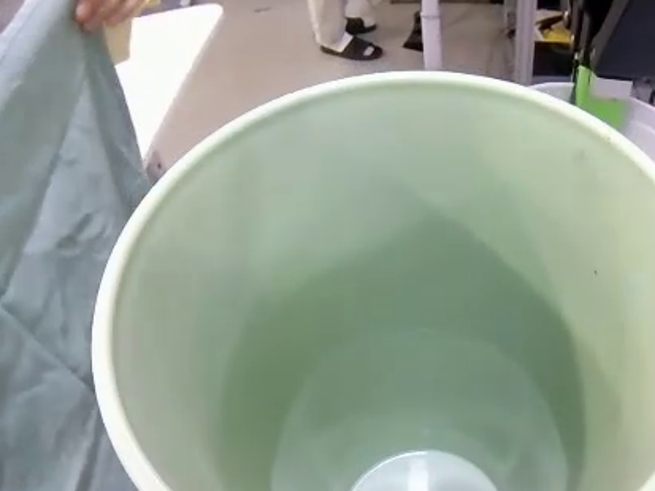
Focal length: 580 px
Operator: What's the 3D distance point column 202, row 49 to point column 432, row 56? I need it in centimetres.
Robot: Approx. 110.3 centimetres.
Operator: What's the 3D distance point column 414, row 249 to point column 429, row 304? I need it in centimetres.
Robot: Approx. 1.7 centimetres.
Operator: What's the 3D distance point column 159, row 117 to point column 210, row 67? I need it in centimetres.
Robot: Approx. 189.8 centimetres.
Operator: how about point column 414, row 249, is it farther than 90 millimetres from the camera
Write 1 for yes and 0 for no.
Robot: 1
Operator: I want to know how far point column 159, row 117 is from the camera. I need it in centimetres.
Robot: Approx. 87.6 centimetres.
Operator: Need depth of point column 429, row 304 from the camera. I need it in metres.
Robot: Approx. 0.137 metres.
